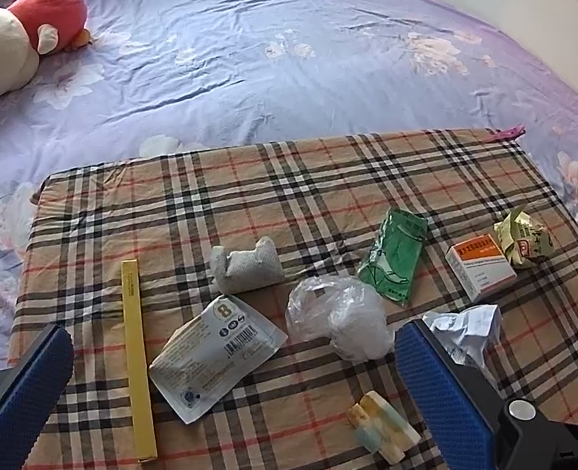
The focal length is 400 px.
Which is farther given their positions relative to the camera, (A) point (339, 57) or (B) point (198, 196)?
(A) point (339, 57)

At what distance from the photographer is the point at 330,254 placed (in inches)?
13.16

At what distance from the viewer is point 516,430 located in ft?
0.22

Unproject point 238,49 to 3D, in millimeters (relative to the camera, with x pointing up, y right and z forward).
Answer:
(489, -124, 973)

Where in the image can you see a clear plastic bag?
(342, 316)

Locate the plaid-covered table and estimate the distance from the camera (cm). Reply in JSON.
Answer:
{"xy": [368, 176], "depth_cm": 39.8}

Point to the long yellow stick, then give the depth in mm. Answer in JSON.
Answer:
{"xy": [140, 362], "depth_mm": 247}

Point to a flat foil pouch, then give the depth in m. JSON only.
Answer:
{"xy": [215, 355], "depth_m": 0.257}

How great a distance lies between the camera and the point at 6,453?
0.06m

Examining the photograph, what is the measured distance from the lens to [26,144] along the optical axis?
2.357 feet

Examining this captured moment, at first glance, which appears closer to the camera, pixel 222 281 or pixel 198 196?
pixel 222 281

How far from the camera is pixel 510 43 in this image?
3.592 ft

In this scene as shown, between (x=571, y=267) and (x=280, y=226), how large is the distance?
30.7 cm

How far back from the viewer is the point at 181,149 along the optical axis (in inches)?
28.66

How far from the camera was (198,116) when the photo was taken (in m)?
0.80

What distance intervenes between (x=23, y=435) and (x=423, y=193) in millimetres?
385

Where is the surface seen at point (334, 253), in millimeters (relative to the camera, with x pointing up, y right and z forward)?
(-16, 39, 334)

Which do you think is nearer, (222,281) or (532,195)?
(222,281)

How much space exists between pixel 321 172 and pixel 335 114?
487 mm

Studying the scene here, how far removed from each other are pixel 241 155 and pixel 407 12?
116.9 cm

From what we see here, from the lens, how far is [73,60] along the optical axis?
91.0cm
